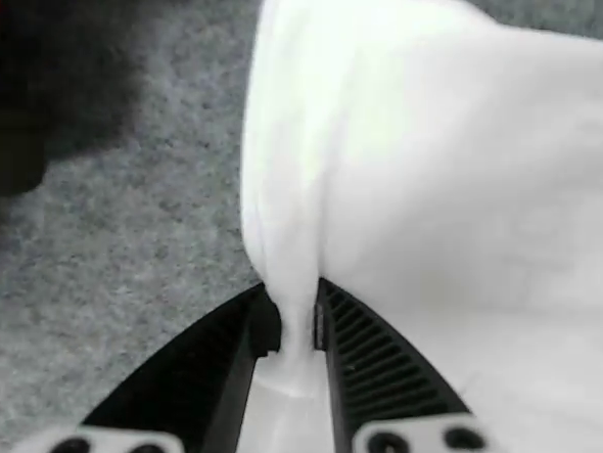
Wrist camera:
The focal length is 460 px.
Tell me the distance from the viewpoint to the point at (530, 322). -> 0.124 m
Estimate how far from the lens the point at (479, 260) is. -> 0.119 m
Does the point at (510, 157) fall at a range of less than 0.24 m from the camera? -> yes
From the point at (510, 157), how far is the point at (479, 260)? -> 0.027 m
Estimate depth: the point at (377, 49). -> 0.099 m
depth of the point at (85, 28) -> 0.096 m
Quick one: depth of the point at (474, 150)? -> 0.107 m
